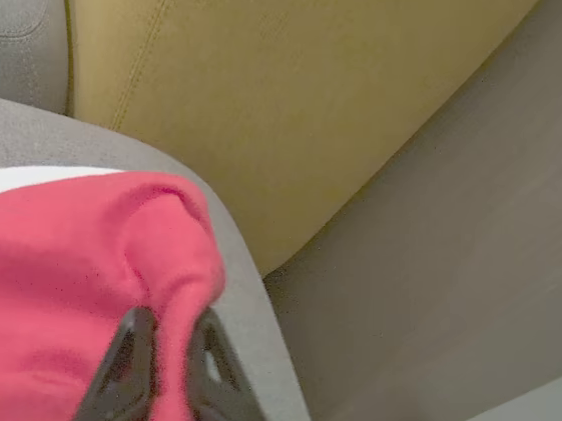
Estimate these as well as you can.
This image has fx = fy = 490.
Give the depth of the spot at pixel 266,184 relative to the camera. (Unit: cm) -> Around 49.2 cm.
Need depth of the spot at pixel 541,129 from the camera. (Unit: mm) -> Roughly 472 mm.
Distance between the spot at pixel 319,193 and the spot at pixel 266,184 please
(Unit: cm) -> Close to 6.3 cm.
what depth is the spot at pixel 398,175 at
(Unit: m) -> 0.571 m.
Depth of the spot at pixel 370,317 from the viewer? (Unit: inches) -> About 22.2 in.
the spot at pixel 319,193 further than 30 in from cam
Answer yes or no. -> no
